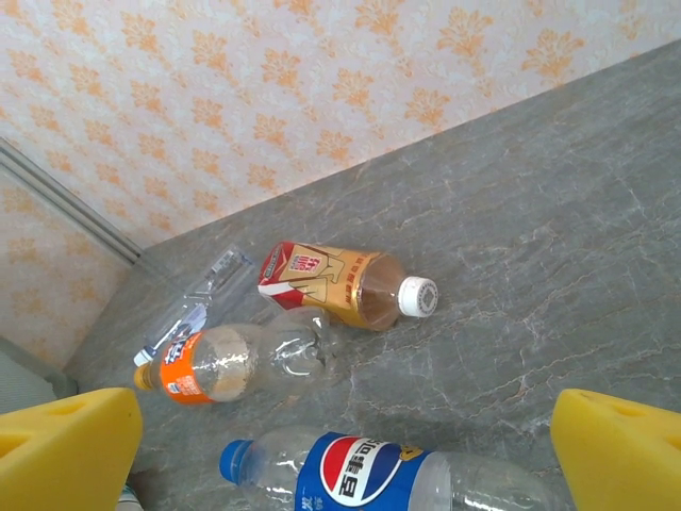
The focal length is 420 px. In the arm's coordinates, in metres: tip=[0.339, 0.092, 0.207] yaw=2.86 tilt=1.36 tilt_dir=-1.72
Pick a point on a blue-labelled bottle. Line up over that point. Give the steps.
Blue-labelled bottle: pixel (301, 467)
Going straight down, the gripper lands: below the image
Error right in the image: about -0.118 m
Error up in the image: about 0.060 m
Image right, in the arm's axes = (cos(yaw), sin(yaw)) = (cos(2.86), sin(2.86)) = (-0.961, 0.278)
Image up, in the arm's axes = (-sin(yaw), cos(yaw)) = (-0.278, -0.961)
Move = error right * image right + error up * image up = -0.118 * (-0.961, 0.278) + 0.060 * (-0.278, -0.961) = (0.097, -0.090) m
Target = tip + move = (0.339, 0.092) + (0.097, -0.090) = (0.436, 0.002) m
Length of the move = sqrt(0.097^2 + (-0.090)^2) = 0.132 m
Lined up before the move (within 0.02 m)? 0.132 >= 0.02, so no
